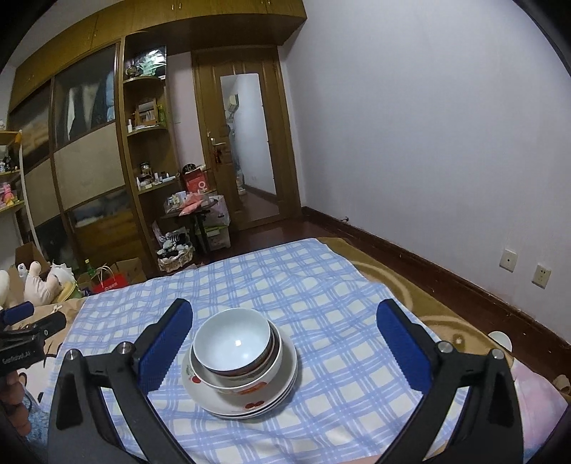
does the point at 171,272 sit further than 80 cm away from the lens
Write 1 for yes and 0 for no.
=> 1
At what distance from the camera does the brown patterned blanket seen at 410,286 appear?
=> Roughly 45.2 cm.
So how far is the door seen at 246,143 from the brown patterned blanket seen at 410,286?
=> Roughly 206.1 cm.
